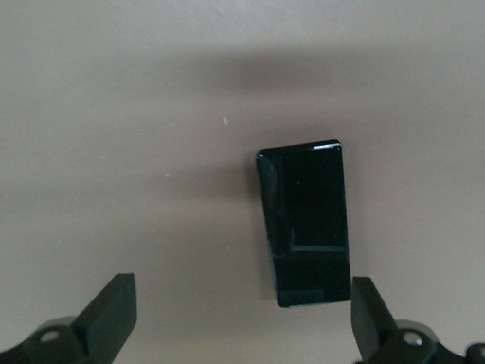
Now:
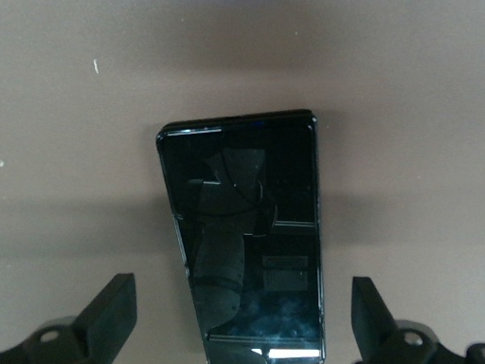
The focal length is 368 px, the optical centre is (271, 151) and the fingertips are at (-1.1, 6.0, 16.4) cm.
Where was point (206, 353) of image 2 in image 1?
[277, 297]
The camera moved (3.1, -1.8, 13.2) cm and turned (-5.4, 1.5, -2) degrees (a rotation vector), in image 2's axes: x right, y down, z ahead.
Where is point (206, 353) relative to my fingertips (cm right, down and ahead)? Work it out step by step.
In image 1: (277, 297)
Lens distortion: small
With the camera's turn undone = (277, 297) rotated by (5.4, -1.5, 2) degrees = (263, 258)
Parallax in y = 258 − 353 = -95 px
Pixels from centre = 258 − 151 = 107 px
Depth = (focal length × move down − pixels from centre × move ahead) ÷ parallax = (368 × (-1.8) − 107 × 13.2) ÷ (-95) = (-662.4 − 1412.4) ÷ (-95) = -2074.8 ÷ (-95) = 21.8 cm
Right of the camera = (x − centre x) × depth ÷ focal length = (206 − 271) × 21.8 ÷ 368 = -3.9 cm
Down from the camera = (y − centre y) × depth ÷ focal length = (353 − 151) × 21.8 ÷ 368 = 12.0 cm
Offset = (right, down, depth) − fingertips = (-3.9, 12.0, 21.8) − (-1.1, 6.0, 16.4) = (-2.8, 6.0, 5.4) cm
Would the fingertips close on that exact spot? no
